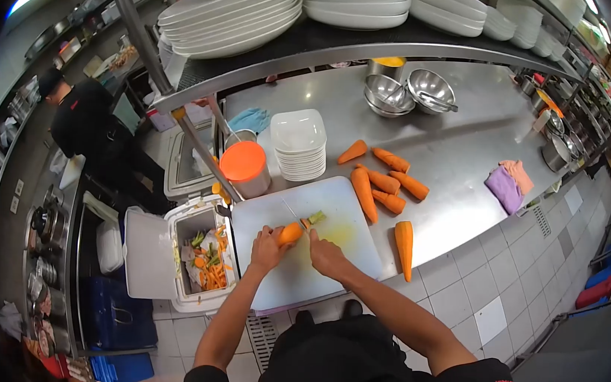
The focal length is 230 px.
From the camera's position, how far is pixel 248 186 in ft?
2.350

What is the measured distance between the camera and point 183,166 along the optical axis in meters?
1.129

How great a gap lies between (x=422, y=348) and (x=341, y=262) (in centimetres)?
24.7

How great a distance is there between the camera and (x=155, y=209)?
1.766 m

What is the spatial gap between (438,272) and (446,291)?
15.9 centimetres

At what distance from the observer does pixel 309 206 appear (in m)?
0.685

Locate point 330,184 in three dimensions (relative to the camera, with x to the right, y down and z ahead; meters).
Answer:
(0.081, -0.020, 0.728)

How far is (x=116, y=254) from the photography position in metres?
1.141

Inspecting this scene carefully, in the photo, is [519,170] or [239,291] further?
[519,170]

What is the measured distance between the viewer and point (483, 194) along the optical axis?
2.251ft

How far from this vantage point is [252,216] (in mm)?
678

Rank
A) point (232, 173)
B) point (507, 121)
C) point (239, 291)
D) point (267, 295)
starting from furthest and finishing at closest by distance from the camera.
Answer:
point (507, 121), point (232, 173), point (267, 295), point (239, 291)

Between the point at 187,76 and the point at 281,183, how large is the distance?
1.693 ft

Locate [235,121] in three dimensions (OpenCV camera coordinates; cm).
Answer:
(-29.8, -29.2, 91.1)

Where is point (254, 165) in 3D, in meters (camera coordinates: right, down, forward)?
(-0.144, -0.072, 0.641)

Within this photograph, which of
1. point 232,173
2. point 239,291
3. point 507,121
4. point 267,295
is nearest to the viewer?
point 239,291

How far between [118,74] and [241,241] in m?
2.387

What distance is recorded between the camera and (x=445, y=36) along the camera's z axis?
1.197ft

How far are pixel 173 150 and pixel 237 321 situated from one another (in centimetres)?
107.6

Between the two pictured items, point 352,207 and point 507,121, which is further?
point 507,121

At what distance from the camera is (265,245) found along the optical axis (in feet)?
1.860

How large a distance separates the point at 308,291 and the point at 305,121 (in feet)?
1.529
